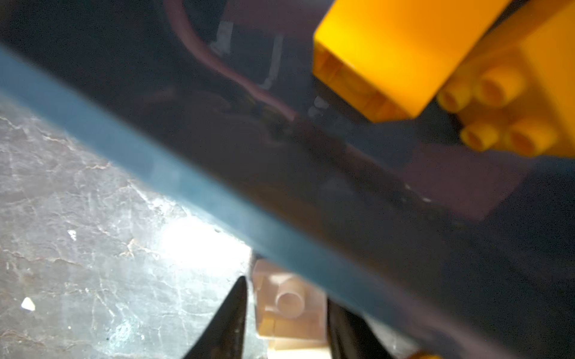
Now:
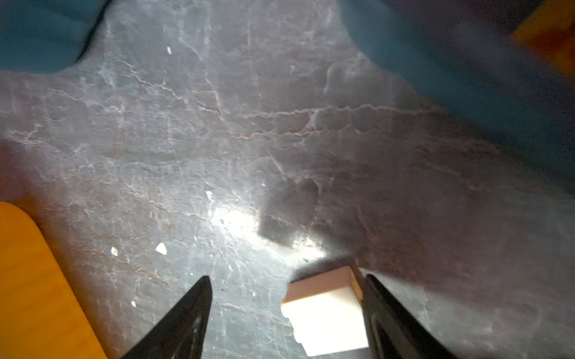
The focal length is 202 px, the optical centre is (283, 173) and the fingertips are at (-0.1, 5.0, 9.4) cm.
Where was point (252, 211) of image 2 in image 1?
[124, 247]
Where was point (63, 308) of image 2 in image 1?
out of view
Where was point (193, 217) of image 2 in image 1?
[58, 263]
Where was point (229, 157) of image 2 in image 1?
[88, 190]
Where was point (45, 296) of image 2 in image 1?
out of view
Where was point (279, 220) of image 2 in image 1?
[154, 252]
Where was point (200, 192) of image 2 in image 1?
[62, 233]
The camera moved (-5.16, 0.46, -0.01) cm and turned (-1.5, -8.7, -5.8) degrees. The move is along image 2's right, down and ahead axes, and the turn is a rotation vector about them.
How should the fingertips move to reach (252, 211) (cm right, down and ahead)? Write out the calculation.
Match in image 1: (124, 247)
Lens distortion: small
With the camera's turn undone = (124, 247) rotated by (1.5, 8.7, 5.8) degrees = (164, 221)
Parallax in x = 164 - 252 = -88 px
Pixels from centre = 164 - 283 = -119 px
Depth = (focal length · move right - pixels from centre · move ahead) / parallax = (202 · (-5.16) - (-119) · (-0.01)) / (-88) = (-1042.32 - 1.19) / (-88) = -1043.51 / (-88) = 11.9 cm
Right of the camera ≈ -1.9 cm
Down from the camera ≈ 2.1 cm
Offset = (right, down, depth) - fingertips = (-1.9, 2.1, 11.9) - (-0.1, 5.0, 9.4) = (-1.8, -2.9, 2.5) cm
Would closing now pinch that exact spot? no
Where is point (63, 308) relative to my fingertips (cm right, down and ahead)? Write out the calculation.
Match in image 1: out of view, so can't triangulate
Estimated depth ≈ 17.0 cm
Right of the camera ≈ -18.6 cm
Down from the camera ≈ 10.7 cm
Offset = (right, down, depth) - fingertips = (-18.6, 10.7, 17.0) - (-0.1, 5.0, 9.4) = (-18.5, 5.7, 7.6) cm
Would closing now pinch that exact spot? no
